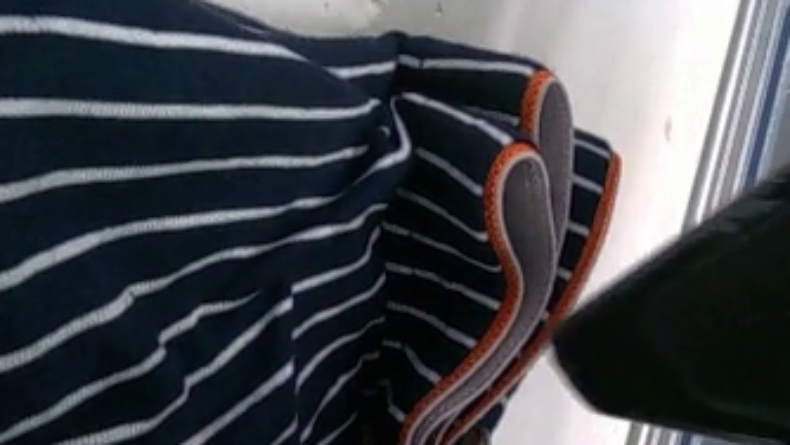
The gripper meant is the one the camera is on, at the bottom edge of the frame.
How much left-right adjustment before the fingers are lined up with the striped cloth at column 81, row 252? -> Left: 1.2 in
